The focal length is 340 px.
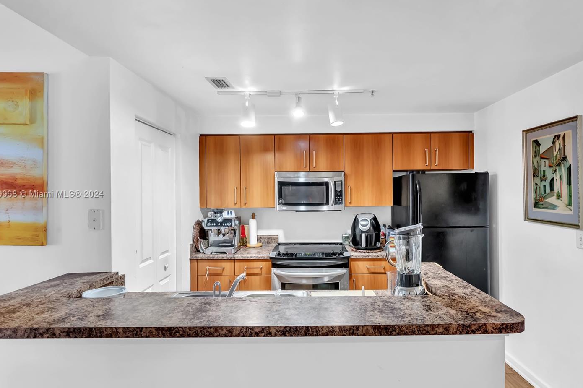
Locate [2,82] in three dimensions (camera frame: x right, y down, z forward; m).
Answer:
(-1.64, -0.63, 2.00)

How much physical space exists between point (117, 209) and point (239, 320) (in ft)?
4.35

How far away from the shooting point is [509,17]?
1471mm

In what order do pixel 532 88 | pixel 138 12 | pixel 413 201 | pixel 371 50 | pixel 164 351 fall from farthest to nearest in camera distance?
pixel 413 201 > pixel 532 88 > pixel 371 50 > pixel 138 12 > pixel 164 351

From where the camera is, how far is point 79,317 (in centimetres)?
115

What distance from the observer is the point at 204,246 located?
354 centimetres

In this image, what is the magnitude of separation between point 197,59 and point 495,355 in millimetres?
2009

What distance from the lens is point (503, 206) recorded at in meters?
2.93

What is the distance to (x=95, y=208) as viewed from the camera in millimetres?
1975

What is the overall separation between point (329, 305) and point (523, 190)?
89.3 inches

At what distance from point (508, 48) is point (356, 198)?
2.01 m

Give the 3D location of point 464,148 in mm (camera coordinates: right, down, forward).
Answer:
(1816, -475, 3490)

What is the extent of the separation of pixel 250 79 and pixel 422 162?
2080 millimetres

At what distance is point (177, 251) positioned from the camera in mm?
3134

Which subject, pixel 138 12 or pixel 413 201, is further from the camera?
pixel 413 201

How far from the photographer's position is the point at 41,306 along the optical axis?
130cm

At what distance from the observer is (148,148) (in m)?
2.58

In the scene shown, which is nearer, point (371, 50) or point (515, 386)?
point (371, 50)

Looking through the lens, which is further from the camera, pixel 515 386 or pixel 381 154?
pixel 381 154

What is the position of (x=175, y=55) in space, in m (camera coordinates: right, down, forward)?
(-0.65, -0.78, 1.95)

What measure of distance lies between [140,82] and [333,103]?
4.97 feet

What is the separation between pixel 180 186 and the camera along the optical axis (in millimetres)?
3162

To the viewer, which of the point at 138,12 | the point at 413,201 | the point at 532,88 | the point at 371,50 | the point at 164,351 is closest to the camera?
the point at 164,351
